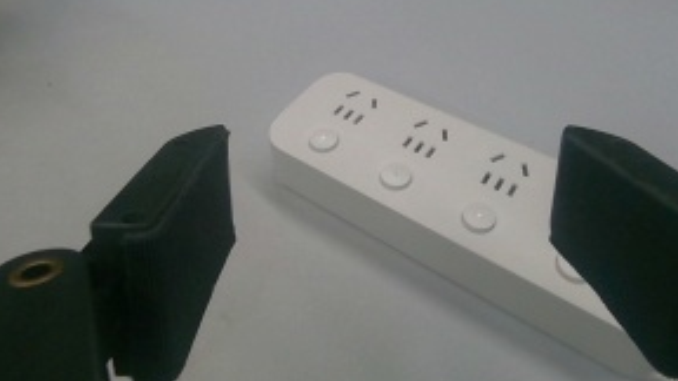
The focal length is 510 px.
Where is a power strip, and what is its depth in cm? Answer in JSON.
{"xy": [424, 179], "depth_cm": 23.7}
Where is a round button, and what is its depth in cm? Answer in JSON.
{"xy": [476, 215], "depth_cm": 22.1}
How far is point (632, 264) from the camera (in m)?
0.08
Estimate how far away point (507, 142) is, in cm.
25.2
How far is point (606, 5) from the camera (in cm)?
38.5
